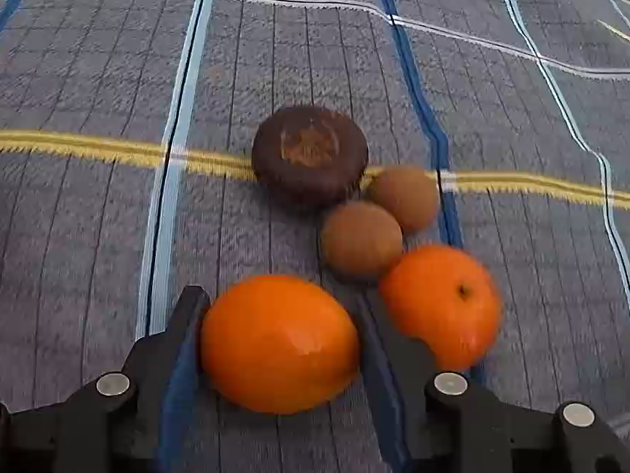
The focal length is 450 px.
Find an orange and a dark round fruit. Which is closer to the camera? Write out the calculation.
Orange: pixel (279, 343), depth: about 9.3 cm
Dark round fruit: pixel (312, 154), depth: about 13.9 cm
Compare the depths: 9.3 < 13.9
Closer: orange
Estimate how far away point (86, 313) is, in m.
0.119
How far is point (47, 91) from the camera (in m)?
0.161
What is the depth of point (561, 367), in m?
0.133
